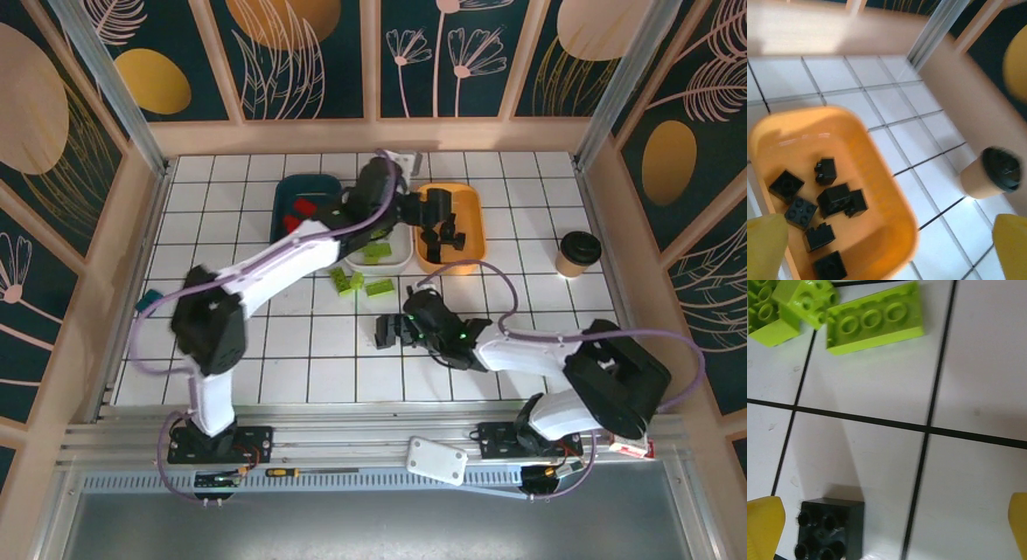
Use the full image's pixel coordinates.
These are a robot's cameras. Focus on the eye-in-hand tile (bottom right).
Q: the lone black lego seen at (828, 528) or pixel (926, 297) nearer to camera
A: The lone black lego seen at (828, 528)
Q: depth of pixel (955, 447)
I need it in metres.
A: 0.124 m
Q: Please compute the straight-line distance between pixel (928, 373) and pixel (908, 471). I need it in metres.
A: 0.058 m
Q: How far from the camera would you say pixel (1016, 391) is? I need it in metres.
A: 0.118 m
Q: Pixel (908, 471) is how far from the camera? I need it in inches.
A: 5.1 in
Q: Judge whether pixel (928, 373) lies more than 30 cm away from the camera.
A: No
